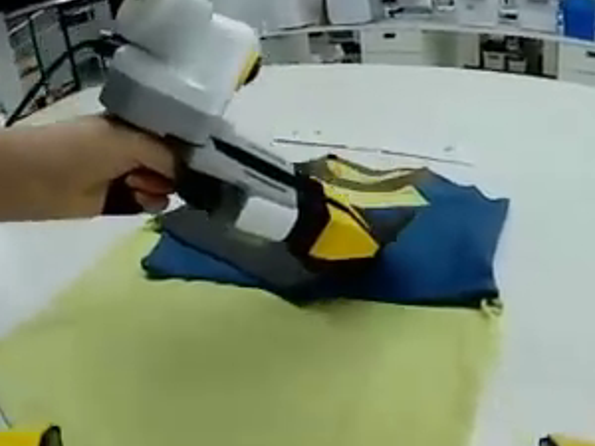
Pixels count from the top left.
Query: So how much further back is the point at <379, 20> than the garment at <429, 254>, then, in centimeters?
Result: roughly 208.8 cm
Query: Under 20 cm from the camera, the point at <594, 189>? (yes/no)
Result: no
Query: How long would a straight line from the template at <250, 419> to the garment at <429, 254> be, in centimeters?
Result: roughly 18.8 cm
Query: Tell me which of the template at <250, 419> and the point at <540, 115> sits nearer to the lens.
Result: the template at <250, 419>
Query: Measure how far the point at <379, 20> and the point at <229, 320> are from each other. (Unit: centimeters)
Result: roughly 258.0 cm
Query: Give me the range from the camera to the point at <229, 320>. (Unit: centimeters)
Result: roughly 29.6 cm
